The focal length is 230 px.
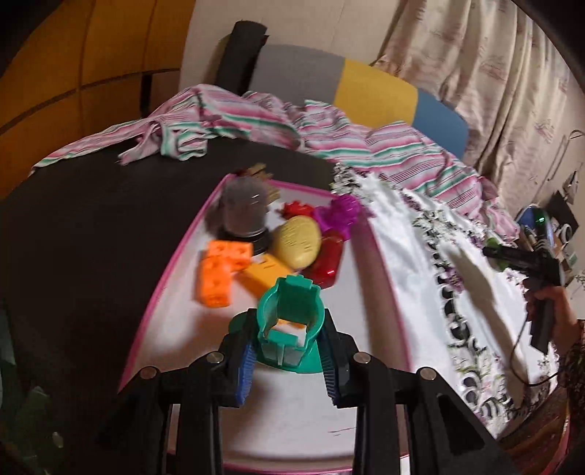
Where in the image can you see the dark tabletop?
(91, 219)

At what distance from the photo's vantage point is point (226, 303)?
6.78 inches

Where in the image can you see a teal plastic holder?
(291,322)

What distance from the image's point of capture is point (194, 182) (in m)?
0.301

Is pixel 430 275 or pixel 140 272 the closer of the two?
pixel 140 272

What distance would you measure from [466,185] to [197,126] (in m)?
0.848

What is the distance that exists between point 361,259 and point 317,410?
169 mm

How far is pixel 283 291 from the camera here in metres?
0.116

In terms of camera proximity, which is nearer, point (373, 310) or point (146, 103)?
point (373, 310)

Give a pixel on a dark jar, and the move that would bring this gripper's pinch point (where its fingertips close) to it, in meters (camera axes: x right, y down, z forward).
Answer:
(243,212), offset (-0.039, -0.073, 0.066)

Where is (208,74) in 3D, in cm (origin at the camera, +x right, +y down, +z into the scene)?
(-45.2, -104.0, 92.1)

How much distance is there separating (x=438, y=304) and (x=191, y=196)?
35.8cm

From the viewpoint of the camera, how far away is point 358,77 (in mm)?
718

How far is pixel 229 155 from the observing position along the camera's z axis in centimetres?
38.7

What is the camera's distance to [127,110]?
0.634m

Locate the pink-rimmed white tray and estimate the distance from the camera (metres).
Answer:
[178, 254], 0.173 metres

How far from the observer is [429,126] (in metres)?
0.792

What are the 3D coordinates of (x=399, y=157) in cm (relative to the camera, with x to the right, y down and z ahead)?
(39.5, -34.7, 67.2)

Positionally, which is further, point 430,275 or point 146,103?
point 146,103

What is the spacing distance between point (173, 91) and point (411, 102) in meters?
1.275

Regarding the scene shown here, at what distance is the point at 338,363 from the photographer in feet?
0.231
